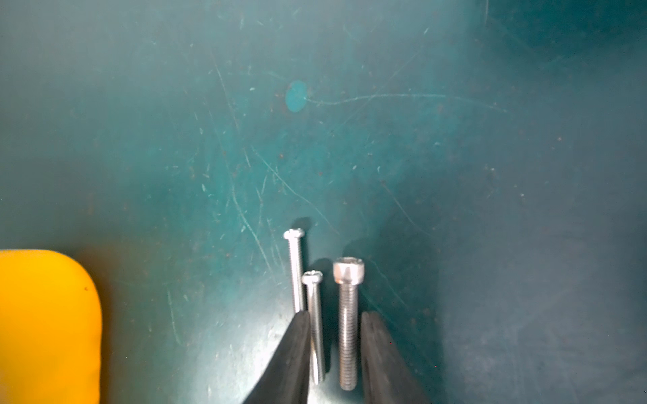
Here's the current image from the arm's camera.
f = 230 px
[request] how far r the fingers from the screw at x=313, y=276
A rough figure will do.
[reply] 2 cm
